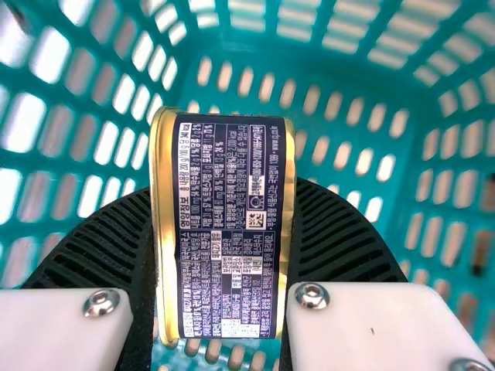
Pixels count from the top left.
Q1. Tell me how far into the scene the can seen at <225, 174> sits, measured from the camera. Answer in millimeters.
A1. 100mm.

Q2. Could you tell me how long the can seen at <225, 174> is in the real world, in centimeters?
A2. 8.2cm.

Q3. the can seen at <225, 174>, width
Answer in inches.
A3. 1.9in.

